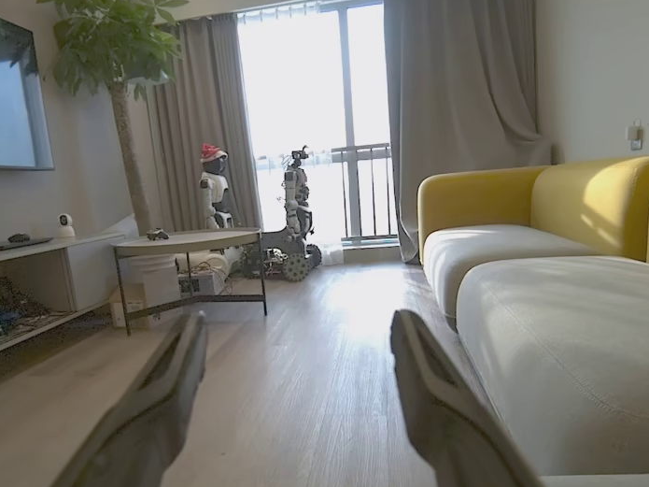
Operator: Which is closer to the camera if you compare point (x=298, y=278) and point (x=638, y=57)?
Robot: Point (x=638, y=57).
Operator: What's the camera's distance to point (x=127, y=49) (metres)?
Robot: Approximately 2.82 m.
Operator: If I'm looking through this camera, how far away is point (x=307, y=462) (metres)?
Robot: Approximately 1.11 m.
Operator: Let me know the depth of point (x=191, y=35). In metres, please.
Robot: Approximately 3.76 m.
Operator: How far from the camera would you say point (x=334, y=38) is (metres)?
Robot: Approximately 3.96 m.
Operator: I need the actual distance from point (x=106, y=121) to point (x=638, y=57), not the on-screen one. In metres, please.
Robot: Approximately 3.06 m.
